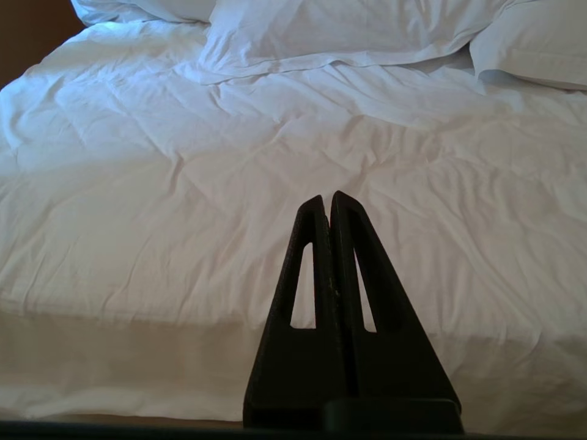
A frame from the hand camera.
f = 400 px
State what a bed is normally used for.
Sleeping or resting.

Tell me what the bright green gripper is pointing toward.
The gripper is black, and it points toward a bed.

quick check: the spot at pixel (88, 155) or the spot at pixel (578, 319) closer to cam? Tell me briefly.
The closer one is the spot at pixel (578, 319).

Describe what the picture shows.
A black two-fingered gripper points toward a bed with wrinkled white bedding and white pillows at the far end.

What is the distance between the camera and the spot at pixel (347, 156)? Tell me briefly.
The depth is 692 mm.

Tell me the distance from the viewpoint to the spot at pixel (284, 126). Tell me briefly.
Close to 770 mm.

